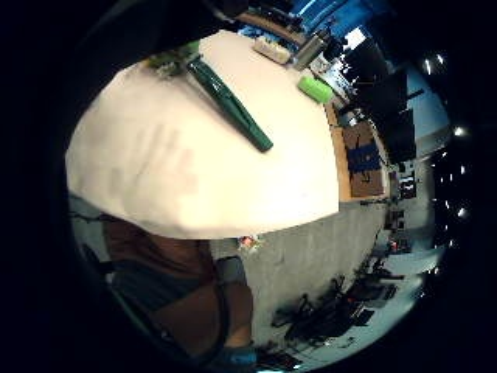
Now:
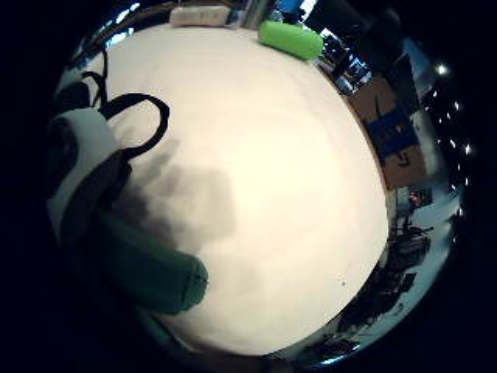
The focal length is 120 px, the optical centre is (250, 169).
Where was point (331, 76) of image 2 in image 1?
[338, 113]
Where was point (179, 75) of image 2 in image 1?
[266, 100]
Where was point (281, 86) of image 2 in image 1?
[296, 116]
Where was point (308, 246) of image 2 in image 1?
[289, 161]
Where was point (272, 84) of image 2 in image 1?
[293, 114]
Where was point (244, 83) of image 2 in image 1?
[284, 111]
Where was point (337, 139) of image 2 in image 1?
[311, 142]
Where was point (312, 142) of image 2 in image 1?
[299, 137]
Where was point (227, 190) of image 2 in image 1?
[275, 136]
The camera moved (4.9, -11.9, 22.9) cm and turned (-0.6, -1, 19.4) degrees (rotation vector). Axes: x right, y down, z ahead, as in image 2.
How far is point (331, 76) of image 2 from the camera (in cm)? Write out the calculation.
Match in image 1: (338, 113)
Lens distortion: too large to triangulate
Depth by eye ~ 40.7 cm
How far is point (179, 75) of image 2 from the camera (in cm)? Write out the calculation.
Match in image 1: (266, 100)
Lens distortion: too large to triangulate
Depth by eye ~ 8.3 cm
